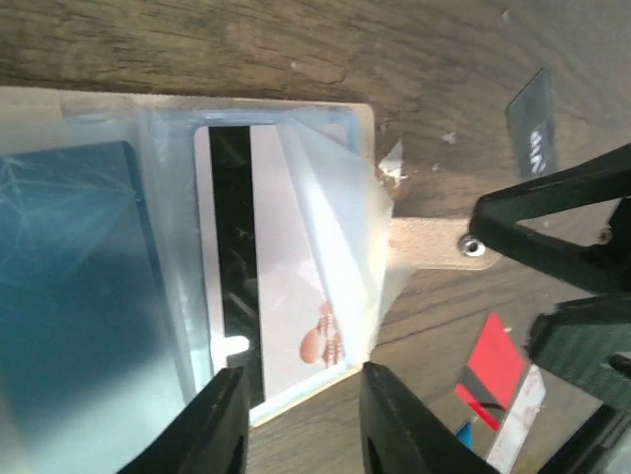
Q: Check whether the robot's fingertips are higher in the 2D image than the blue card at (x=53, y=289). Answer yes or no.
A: No.
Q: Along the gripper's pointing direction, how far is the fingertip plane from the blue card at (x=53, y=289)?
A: Roughly 0.2 in ahead of the tips.
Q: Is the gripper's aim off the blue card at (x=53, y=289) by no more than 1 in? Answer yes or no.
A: No.
